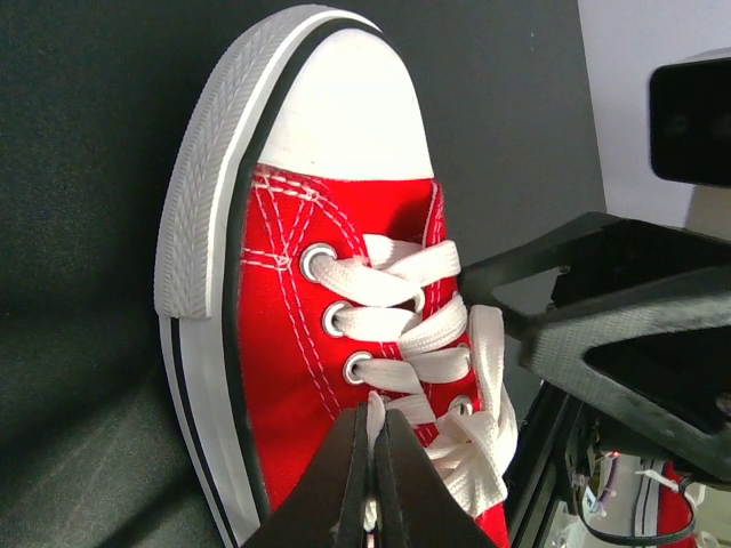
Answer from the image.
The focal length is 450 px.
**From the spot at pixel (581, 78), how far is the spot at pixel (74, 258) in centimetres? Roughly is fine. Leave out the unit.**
57

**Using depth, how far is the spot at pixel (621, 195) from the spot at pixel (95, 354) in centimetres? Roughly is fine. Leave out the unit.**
65

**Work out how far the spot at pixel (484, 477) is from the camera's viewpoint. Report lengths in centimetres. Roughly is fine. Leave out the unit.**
11

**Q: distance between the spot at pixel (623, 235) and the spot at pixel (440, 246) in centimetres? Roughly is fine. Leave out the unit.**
9

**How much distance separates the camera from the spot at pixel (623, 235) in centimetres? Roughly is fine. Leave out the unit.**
18

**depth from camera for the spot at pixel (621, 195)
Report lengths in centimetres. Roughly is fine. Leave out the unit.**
59

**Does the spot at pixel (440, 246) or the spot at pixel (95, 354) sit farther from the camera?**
spot at pixel (440, 246)

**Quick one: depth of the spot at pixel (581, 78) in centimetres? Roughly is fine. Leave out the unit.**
52

